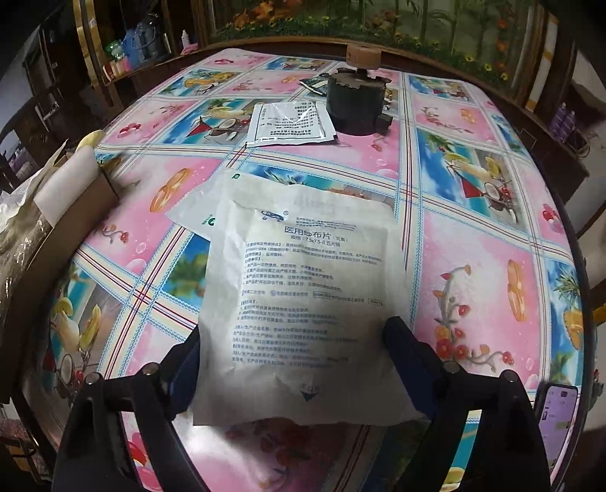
distance to pixel (438,219) minus distance to pixel (453,357): 1.9 in
the label located at (289,123) / the white gauze packet located at (303,299) distance: 6.5 in
the white gauze packet located at (303,299) depth estimate: 4.4 in
less depth (the label located at (289,123) vs pixel (123,209)): pixel (123,209)
larger camera distance pixel (314,409) or pixel (124,141): pixel (124,141)
depth to pixel (207,436): 3.4 in
pixel (351,330) depth from viewpoint: 4.2 in
